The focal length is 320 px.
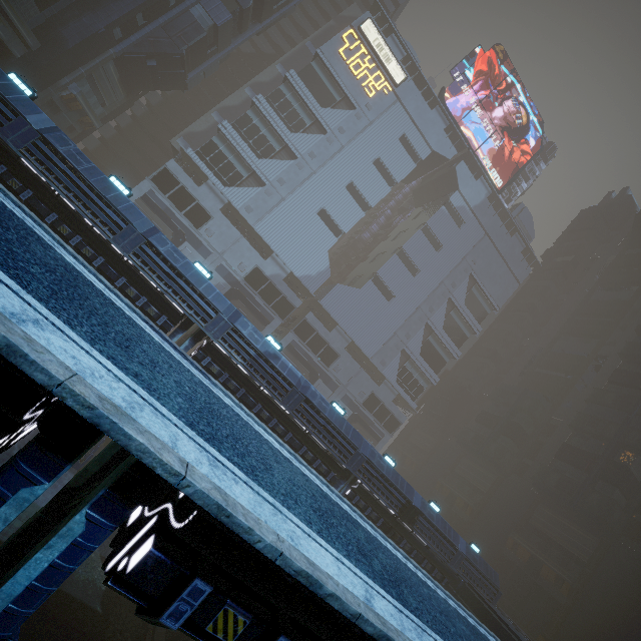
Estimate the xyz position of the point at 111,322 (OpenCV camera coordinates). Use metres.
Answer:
(-3.12, 0.02, 4.79)

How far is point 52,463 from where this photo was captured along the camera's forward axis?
3.03 metres

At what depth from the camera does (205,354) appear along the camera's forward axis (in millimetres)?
18281

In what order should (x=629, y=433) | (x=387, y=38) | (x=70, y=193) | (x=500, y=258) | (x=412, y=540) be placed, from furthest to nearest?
1. (x=500, y=258)
2. (x=387, y=38)
3. (x=629, y=433)
4. (x=412, y=540)
5. (x=70, y=193)

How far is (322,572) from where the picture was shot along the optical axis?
348 centimetres

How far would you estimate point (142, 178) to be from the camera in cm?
5188

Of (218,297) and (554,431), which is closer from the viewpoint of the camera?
(218,297)

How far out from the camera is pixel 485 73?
175 ft

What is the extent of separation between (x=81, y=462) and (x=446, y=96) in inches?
2550

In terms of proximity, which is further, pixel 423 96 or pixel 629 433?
pixel 423 96

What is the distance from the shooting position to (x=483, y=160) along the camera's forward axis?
177 ft

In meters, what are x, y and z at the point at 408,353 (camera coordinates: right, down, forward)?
(14.04, 5.21, 51.34)

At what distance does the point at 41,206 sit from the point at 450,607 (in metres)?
21.9

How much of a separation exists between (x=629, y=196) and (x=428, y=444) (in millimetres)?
68644

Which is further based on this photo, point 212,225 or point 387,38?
point 387,38

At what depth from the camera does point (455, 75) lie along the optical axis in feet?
170

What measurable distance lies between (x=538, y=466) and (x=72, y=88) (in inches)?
2644

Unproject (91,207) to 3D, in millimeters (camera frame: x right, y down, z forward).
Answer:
(-10811, -5323, 15141)

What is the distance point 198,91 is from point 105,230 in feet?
167

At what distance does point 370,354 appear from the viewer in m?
49.2

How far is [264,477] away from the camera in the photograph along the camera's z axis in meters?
4.68

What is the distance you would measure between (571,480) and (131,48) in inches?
2537

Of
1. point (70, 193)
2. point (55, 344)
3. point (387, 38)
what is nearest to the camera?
point (55, 344)
